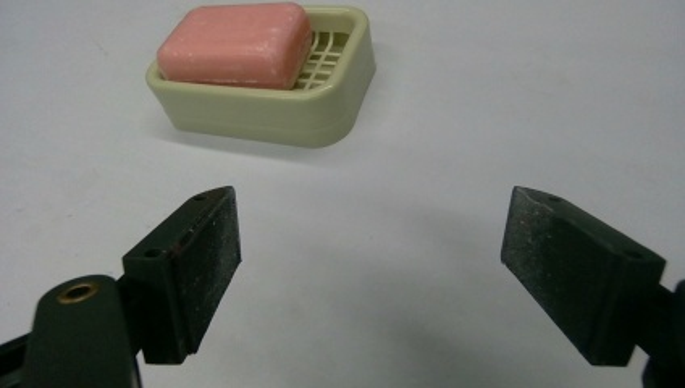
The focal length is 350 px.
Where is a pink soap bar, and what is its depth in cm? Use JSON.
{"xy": [235, 44], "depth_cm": 18.2}
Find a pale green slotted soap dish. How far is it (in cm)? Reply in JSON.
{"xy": [302, 117], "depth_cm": 17.6}
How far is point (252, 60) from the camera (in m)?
0.18
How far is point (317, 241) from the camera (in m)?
0.16
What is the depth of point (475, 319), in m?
0.13
